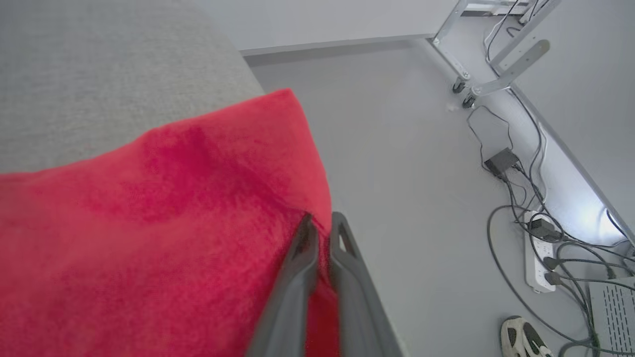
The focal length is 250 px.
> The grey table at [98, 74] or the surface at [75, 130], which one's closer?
The surface at [75, 130]
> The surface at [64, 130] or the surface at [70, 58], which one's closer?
The surface at [64, 130]
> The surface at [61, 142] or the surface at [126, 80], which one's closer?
The surface at [61, 142]
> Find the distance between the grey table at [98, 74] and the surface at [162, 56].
About 6 cm
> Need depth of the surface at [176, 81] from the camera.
About 22 cm
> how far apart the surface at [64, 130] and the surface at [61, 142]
About 1 cm
